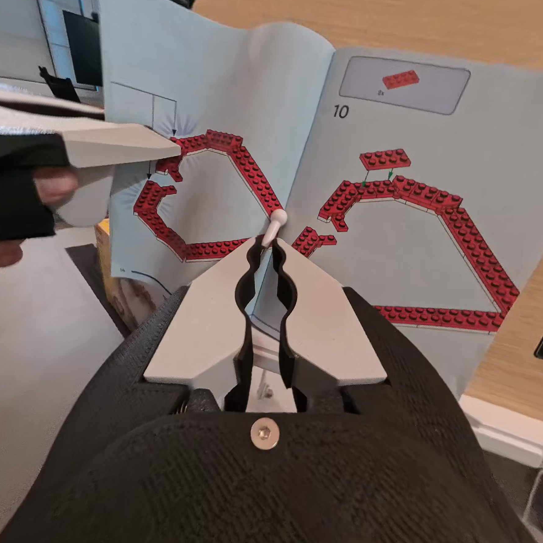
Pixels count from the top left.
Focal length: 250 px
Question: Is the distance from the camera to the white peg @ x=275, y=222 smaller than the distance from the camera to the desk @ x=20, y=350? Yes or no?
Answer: Yes.

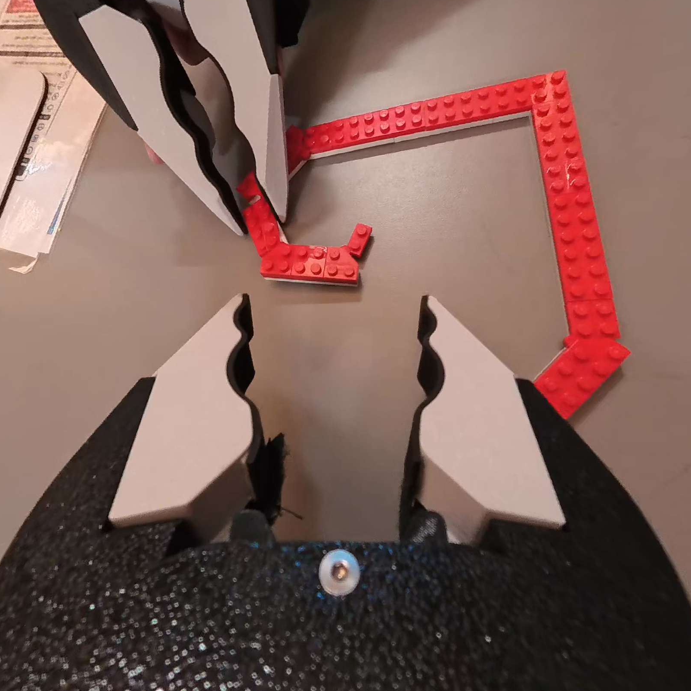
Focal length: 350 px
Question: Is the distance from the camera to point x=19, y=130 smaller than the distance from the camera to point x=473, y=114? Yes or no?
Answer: No.

